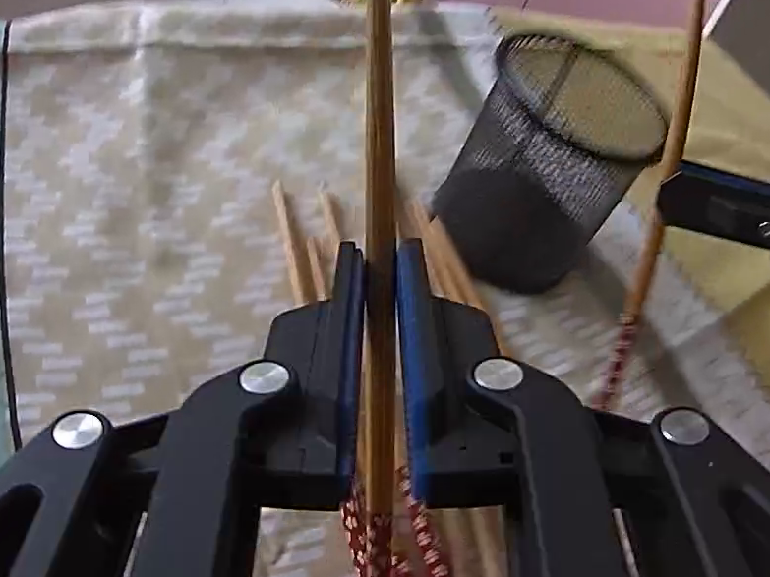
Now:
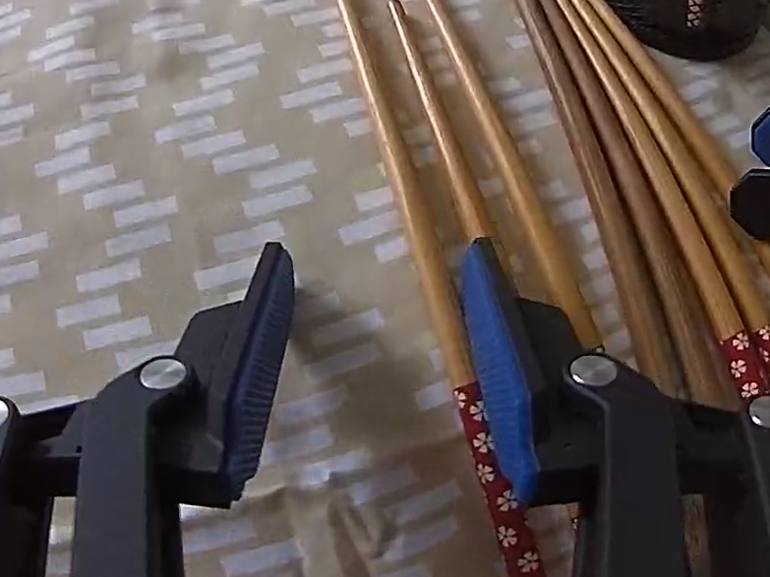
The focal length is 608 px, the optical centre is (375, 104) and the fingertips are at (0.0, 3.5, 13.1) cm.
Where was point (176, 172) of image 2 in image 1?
[167, 332]
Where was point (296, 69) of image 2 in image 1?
[245, 277]
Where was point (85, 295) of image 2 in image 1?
[107, 399]
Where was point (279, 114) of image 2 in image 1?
[233, 305]
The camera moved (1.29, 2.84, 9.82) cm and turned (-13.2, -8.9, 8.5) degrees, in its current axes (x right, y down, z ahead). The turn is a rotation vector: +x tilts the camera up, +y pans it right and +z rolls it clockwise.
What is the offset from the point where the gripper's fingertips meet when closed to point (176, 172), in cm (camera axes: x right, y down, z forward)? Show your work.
Same point in image 1: (167, 332)
Lens distortion: too large to triangulate
Depth: about 14.2 cm
Right of the camera: about -4.9 cm
Down from the camera: about 1.7 cm
Offset = (right, down, depth) - fingertips = (-4.9, 1.7, 14.2) - (0.0, 3.5, 13.1) = (-4.9, -1.8, 1.1) cm
Would closing now pinch that exact spot? no
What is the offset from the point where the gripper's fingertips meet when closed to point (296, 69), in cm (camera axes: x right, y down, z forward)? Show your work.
Same point in image 1: (245, 277)
Lens distortion: too large to triangulate
Depth: about 16.4 cm
Right of the camera = (x - centre x) * depth / focal length = (296 - 375) * 16.4 / 608 = -2.1 cm
Down from the camera = (y - centre y) * depth / focal length = (69 - 104) * 16.4 / 608 = -0.9 cm
Offset = (right, down, depth) - fingertips = (-2.1, -0.9, 16.4) - (0.0, 3.5, 13.1) = (-2.1, -4.4, 3.3) cm
Would closing now pinch that exact spot? no
